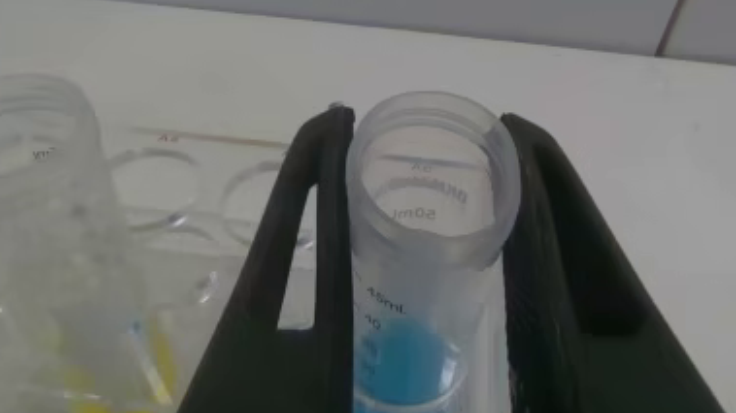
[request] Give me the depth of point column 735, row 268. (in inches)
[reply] 9.8
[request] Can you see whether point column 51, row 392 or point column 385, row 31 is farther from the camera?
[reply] point column 385, row 31
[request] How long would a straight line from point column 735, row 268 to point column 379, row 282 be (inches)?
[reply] 7.7
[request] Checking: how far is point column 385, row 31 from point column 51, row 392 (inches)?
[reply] 9.6
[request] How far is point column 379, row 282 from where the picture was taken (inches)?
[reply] 4.5
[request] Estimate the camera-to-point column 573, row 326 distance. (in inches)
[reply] 3.2
